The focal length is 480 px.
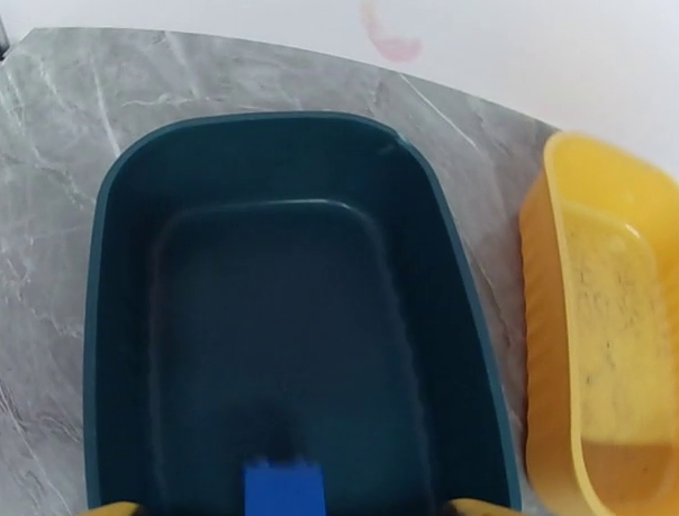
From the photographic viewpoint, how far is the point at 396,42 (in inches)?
13.86

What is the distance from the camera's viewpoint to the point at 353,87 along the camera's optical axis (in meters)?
0.355

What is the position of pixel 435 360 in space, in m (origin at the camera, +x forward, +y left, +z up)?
(0.225, -0.048, -0.049)

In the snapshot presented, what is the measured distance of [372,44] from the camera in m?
0.357

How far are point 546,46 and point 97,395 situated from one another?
1.238 feet

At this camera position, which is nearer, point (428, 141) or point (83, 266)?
point (83, 266)

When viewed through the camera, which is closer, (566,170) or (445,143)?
(566,170)

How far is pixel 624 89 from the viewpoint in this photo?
0.325 m

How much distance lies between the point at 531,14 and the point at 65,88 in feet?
1.216

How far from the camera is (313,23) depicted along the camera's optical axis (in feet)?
1.146

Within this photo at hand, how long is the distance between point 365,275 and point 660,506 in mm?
244

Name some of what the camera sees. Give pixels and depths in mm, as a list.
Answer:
- dark teal tub (100, 279): 178 mm

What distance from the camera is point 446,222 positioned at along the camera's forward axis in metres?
0.217

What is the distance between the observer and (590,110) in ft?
1.169

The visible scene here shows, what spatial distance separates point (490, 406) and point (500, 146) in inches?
9.28

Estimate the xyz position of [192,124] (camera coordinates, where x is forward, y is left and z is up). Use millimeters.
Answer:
(223, 72, 68)

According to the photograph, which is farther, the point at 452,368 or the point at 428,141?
the point at 428,141

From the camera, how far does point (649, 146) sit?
363 millimetres
